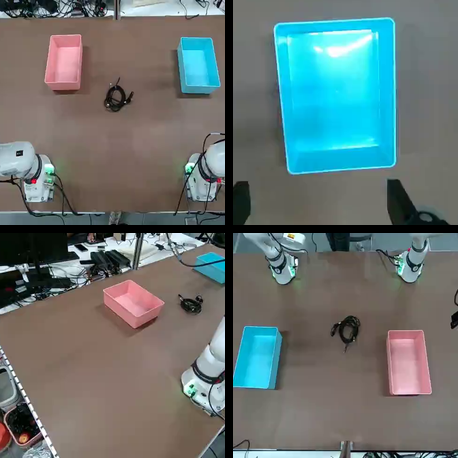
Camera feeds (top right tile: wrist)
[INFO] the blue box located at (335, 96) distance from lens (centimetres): 58.1
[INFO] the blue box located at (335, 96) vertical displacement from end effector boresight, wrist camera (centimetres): up by 1.4
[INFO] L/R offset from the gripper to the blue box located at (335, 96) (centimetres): right by 1.3
